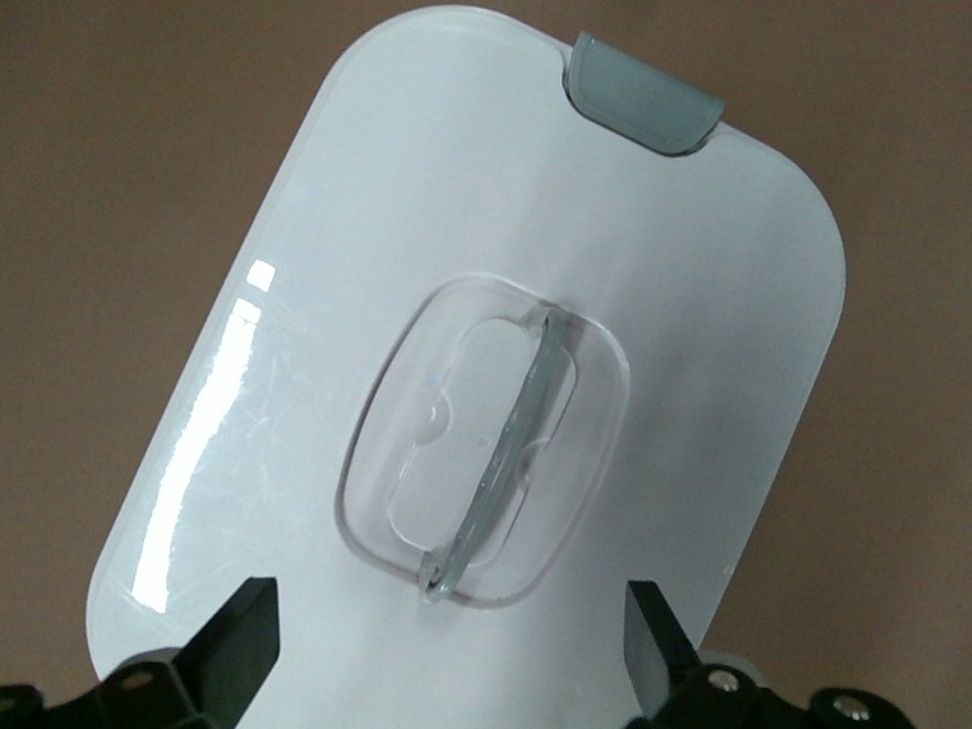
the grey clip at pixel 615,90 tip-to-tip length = 6.0 centimeters.
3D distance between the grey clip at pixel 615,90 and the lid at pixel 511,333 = 10.4 centimeters.
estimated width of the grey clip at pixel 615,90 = 2.9 centimeters.
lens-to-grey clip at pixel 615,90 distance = 23.0 centimeters.
